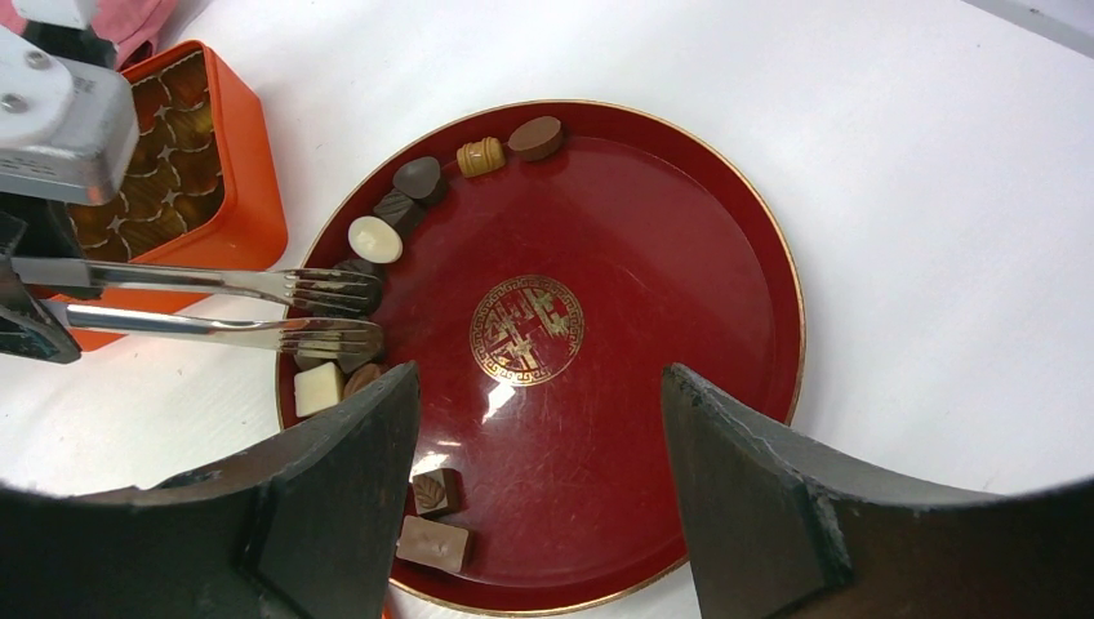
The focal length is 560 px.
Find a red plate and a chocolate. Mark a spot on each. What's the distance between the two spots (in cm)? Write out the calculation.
Red plate: at (594, 267), depth ≈ 33.7 cm
Chocolate: at (537, 136), depth ≈ 36.4 cm
Difference in the image plane ≈ 9.5 cm
Depth difference = 36.4 - 33.7 = 2.7 cm
Total distance = √(difference in the image plane² + depth difference²) = √(9.5² + 2.7²) = 9.9 cm
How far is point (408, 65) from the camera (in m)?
0.444
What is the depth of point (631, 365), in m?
0.309
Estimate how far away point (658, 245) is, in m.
0.333
